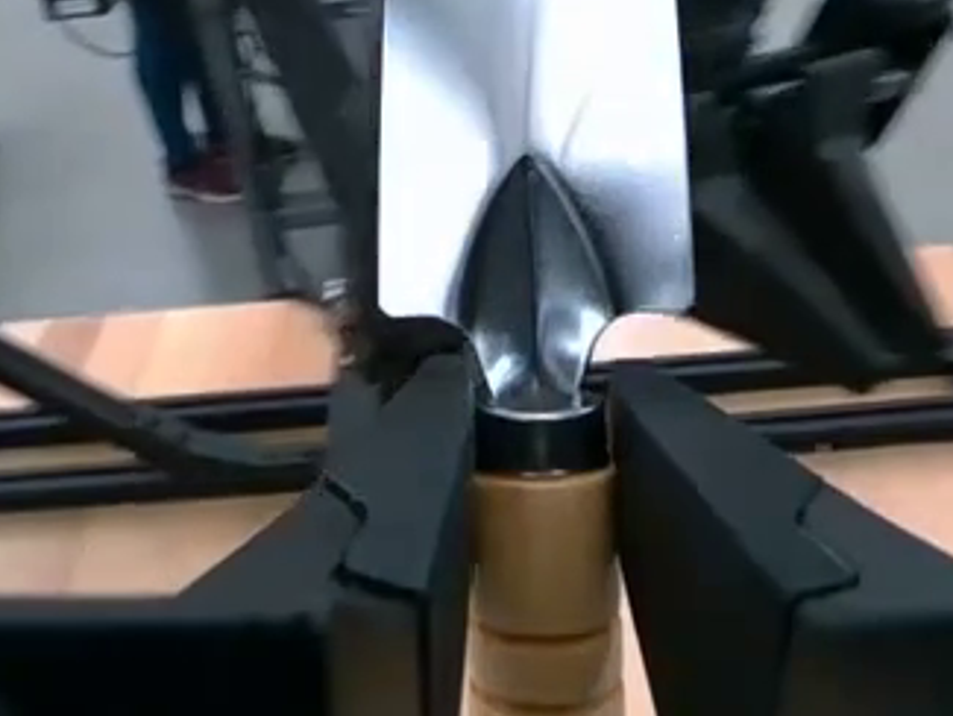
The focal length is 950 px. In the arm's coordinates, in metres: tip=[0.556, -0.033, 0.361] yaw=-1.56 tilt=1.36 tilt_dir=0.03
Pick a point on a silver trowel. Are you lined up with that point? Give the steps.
Silver trowel: pixel (532, 68)
Spot straight below the gripper: (552, 407)
Gap right in the picture ≈ 0.000 m
Gap up in the picture ≈ 0.016 m
Picture right, in the arm's axes = (cos(yaw), sin(yaw)) = (cos(-1.56), sin(-1.56)) = (0.011, -1.000)
Picture up, in the arm's axes = (-sin(yaw), cos(yaw)) = (1.000, 0.011)
Move = gap right × picture right + gap up × picture up = 0.000 × (0.011, -1.000) + 0.016 × (1.000, 0.011) = (0.016, 0.000) m
Goal = tip + move = (0.556, -0.033) + (0.016, 0.000) = (0.572, -0.033) m
Length of the move = √(0.016² + 0.000²) = 0.016 m
Lined up (within 0.02 m)? 0.016 < 0.02, so yes
